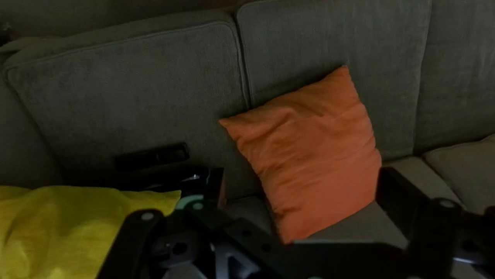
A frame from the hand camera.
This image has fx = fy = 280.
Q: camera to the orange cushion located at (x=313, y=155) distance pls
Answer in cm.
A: Maybe 78.5 centimetres.
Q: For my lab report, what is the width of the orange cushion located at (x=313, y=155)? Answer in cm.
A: Approximately 36.4 centimetres.
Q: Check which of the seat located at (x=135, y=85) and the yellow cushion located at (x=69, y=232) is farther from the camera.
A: The seat is the farther one.
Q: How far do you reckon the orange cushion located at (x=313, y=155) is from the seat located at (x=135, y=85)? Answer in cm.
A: Estimated: 50.2 centimetres.
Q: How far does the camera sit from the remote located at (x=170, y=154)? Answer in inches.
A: The depth is 31.7 inches.
